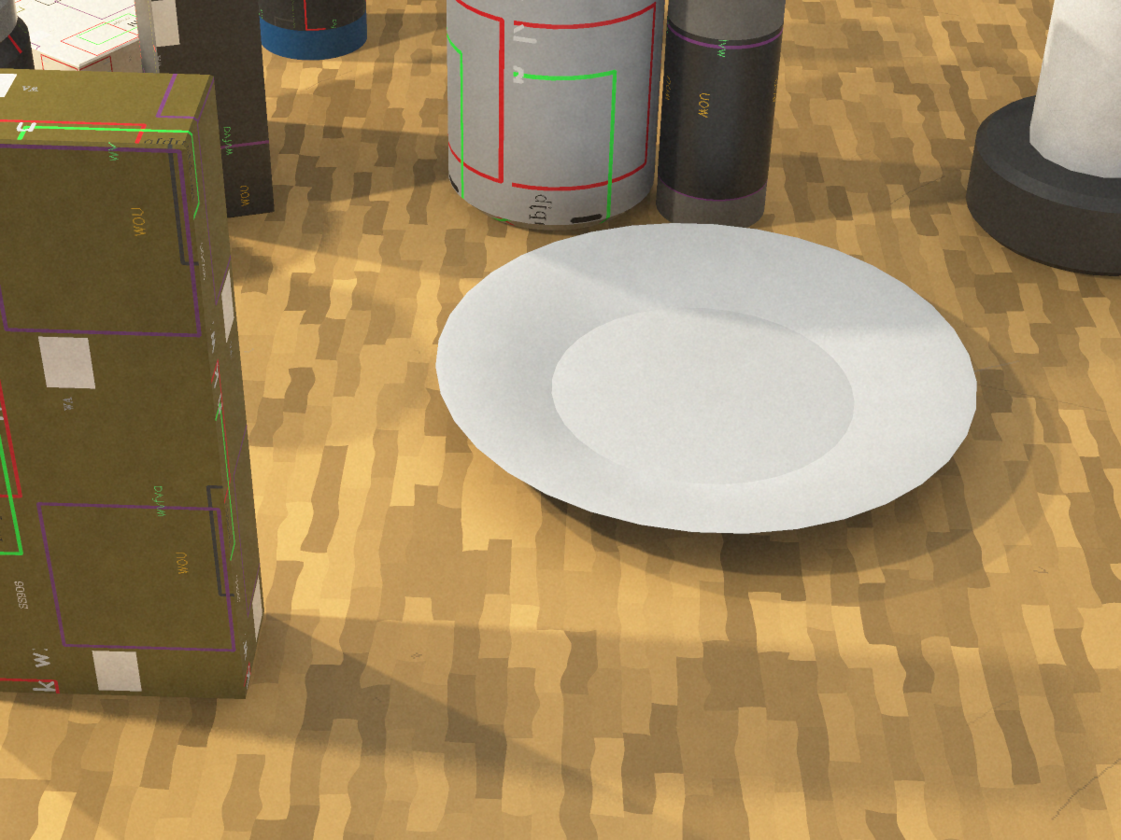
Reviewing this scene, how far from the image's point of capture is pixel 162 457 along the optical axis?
49.3 centimetres

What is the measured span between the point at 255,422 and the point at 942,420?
23.8 cm

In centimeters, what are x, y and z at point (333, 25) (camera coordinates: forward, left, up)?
(87.8, 10.7, 18.5)

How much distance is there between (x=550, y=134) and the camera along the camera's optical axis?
0.732 metres

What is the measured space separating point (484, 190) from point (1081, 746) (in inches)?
13.39

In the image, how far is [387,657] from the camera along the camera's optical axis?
0.562 metres

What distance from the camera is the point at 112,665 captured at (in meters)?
0.538

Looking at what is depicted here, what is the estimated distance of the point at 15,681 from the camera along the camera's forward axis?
1.781 ft

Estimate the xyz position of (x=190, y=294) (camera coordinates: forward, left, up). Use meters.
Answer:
(0.462, 0.091, 0.031)

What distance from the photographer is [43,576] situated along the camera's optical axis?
0.518m

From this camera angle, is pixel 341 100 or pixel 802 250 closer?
pixel 802 250

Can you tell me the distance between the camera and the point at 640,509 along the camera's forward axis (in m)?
0.597

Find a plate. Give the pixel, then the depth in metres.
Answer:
(706,378), 0.676 metres

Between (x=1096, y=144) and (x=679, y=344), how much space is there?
189mm

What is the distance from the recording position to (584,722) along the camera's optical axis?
54.2 centimetres

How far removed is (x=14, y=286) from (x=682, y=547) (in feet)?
0.782

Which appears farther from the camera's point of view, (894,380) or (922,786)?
(894,380)

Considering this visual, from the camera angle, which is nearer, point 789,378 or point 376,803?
point 376,803
